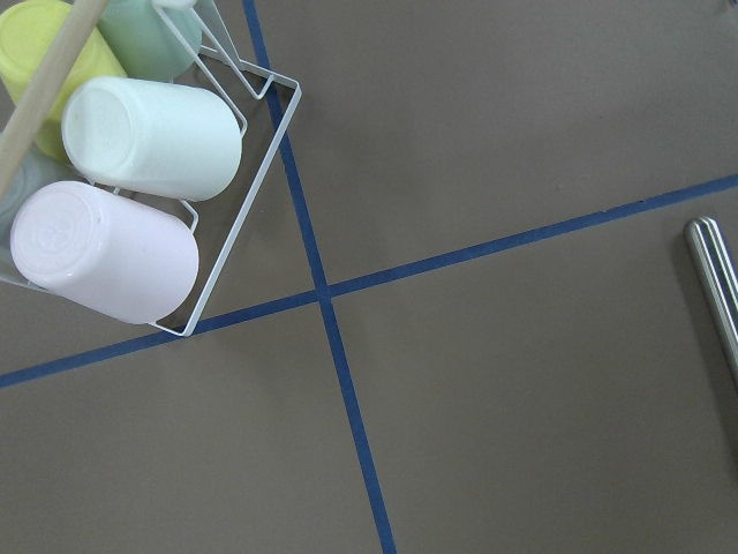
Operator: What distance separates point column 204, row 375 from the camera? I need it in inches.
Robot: 16.5
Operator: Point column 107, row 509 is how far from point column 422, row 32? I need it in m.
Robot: 0.459
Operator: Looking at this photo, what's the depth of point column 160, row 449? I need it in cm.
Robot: 41.1
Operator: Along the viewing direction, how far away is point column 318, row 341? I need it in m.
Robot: 0.420
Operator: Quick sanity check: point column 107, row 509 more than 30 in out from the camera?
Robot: Nope
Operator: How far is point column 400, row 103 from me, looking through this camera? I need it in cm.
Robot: 44.9
